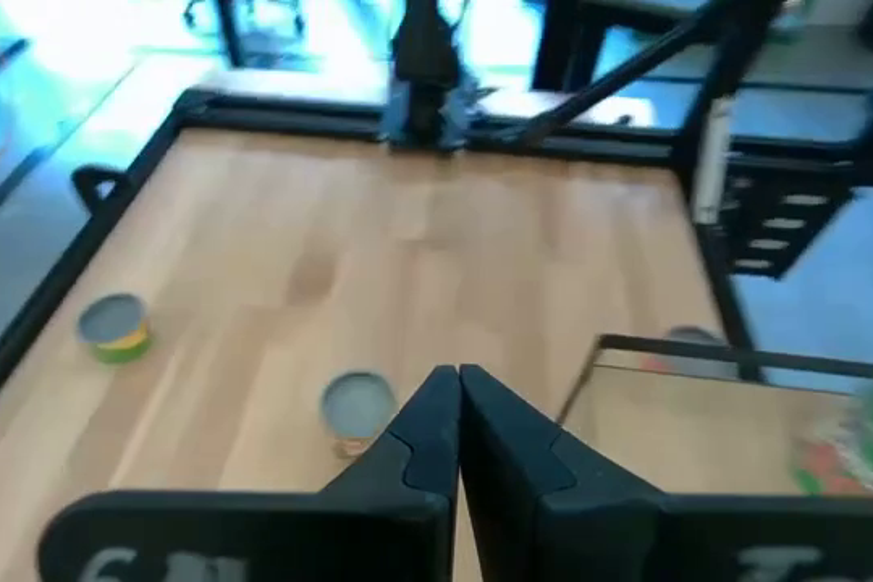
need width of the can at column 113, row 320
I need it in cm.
Approx. 6.2 centimeters.

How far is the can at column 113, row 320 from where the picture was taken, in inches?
Approx. 20.5 inches.

